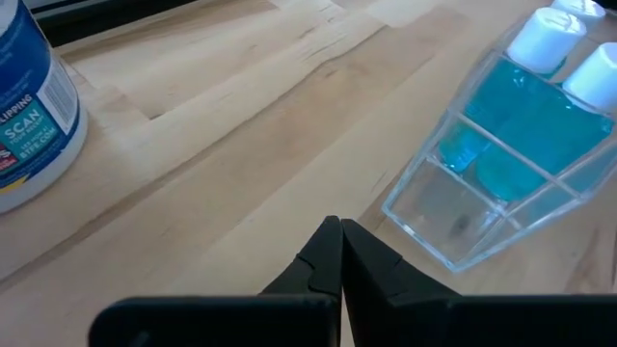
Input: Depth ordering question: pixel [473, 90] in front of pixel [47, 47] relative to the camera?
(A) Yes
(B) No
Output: (B)
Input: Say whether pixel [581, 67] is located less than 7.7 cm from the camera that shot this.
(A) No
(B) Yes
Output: (A)
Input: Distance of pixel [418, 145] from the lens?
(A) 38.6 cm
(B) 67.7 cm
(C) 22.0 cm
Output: (C)
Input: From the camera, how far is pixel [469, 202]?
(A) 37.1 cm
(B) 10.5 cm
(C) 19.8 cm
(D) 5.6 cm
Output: (C)
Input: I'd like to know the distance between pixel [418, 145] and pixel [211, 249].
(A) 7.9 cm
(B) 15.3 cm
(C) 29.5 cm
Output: (B)
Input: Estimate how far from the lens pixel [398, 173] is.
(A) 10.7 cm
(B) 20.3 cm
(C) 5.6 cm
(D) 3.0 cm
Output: (B)
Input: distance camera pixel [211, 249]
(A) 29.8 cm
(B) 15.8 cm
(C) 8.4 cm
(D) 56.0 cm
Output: (B)
